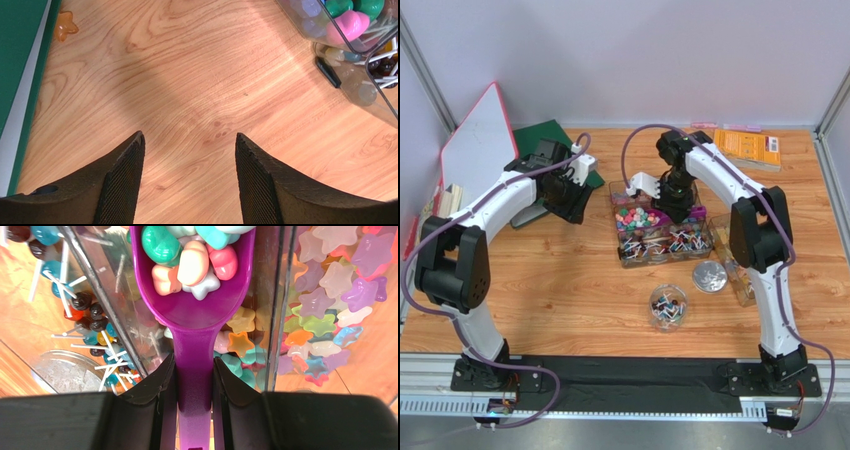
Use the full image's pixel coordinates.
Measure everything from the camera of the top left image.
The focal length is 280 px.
[request] How far is it from the fingertips to the tray at (361, 36)? Answer in cm. Write numbers in words.
[reply] Fifteen centimetres.
